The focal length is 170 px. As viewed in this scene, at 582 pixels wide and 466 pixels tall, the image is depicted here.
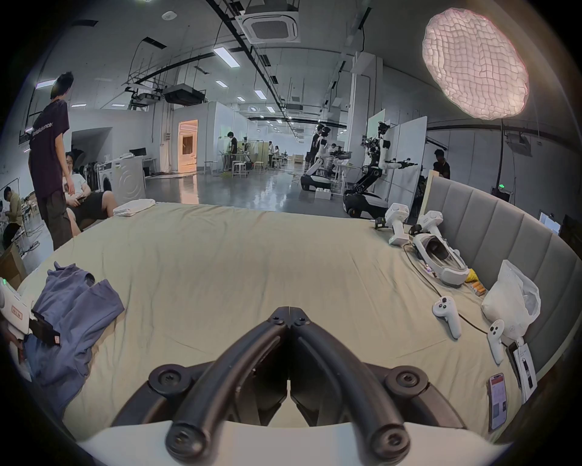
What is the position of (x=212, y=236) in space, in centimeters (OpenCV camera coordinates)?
(-29.3, 1.2, 60.2)

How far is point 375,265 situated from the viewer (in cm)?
52.6

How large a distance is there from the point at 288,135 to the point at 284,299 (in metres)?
7.09

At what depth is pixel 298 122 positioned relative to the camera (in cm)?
594.8

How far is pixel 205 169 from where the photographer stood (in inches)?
229.12

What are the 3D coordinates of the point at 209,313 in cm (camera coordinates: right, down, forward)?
(-17.0, 16.6, 30.5)

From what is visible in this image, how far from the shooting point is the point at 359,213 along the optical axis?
241.5cm

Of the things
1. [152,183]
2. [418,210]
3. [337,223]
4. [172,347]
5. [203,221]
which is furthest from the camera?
[152,183]

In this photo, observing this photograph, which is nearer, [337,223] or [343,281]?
[343,281]

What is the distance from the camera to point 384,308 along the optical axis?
35.7cm

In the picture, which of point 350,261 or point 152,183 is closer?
point 350,261

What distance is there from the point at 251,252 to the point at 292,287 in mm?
191

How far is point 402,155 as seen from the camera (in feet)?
7.90

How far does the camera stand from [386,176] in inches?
124.38

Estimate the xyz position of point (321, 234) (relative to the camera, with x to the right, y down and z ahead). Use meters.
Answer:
(0.125, 0.004, 0.712)

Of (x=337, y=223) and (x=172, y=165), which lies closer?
(x=337, y=223)

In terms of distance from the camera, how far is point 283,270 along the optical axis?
18.51 inches

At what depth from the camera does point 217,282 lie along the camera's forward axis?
0.39m

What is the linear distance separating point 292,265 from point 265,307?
177 millimetres

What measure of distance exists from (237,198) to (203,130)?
480.4cm

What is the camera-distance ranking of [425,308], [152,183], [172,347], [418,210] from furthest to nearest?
[152,183] > [418,210] > [425,308] > [172,347]

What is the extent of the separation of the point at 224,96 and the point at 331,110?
14.912 ft

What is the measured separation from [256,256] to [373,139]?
2.53 metres
